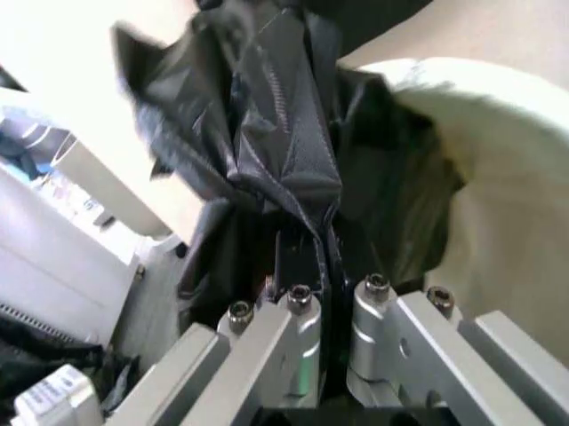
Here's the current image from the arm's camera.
Q1. Estimate the camera's range to pixel (102, 117). Answer in cm.
A1. about 53.9 centimeters

Q2. Which object, pixel (99, 39) or pixel (143, 221), has more distance to the camera?
A2. pixel (143, 221)

Q3. I'd like the distance from the camera to pixel (146, 214). Answer in cm.
A3. about 103.7 centimeters

Q4. From the camera, how far is pixel (20, 277)? Answer in cm.
A4. about 89.5 centimeters

Q5. How much distance lies between pixel (99, 39) and pixel (143, 221), point to point? Answer in cm.
A5. about 69.4 centimeters

Q6. Along the viewing direction, how far away is pixel (73, 285)? Answer in cm.
A6. about 102.3 centimeters

Q7. Estimate the true distance between pixel (20, 277) and pixel (146, 214). Answer in cm.
A7. about 39.2 centimeters

Q8. Pixel (102, 117) and pixel (73, 285): distance? Answer in cm.
A8. about 71.4 centimeters

